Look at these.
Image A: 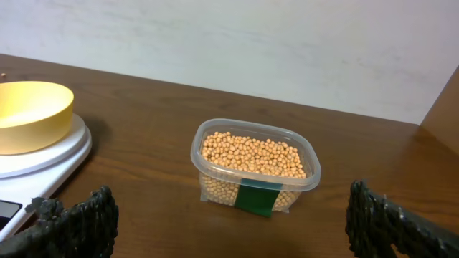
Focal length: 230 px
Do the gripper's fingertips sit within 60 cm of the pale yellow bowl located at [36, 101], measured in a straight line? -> Yes
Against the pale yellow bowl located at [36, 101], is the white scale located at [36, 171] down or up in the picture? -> Down
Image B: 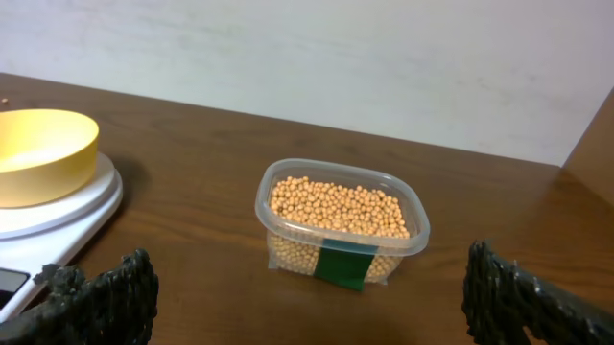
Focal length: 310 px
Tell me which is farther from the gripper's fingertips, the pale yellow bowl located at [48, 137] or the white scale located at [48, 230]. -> The pale yellow bowl
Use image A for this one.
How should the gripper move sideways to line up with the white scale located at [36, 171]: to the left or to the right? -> Left
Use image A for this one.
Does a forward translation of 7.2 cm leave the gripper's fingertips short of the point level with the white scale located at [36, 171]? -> Yes
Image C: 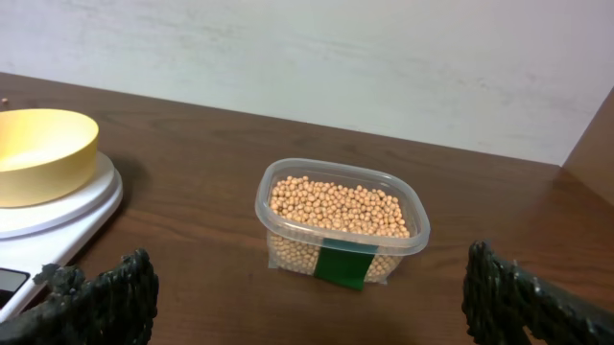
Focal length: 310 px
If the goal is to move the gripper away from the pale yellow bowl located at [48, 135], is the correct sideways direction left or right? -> Right
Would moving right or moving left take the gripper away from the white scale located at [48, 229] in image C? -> Right
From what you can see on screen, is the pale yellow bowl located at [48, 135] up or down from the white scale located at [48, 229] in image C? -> Up
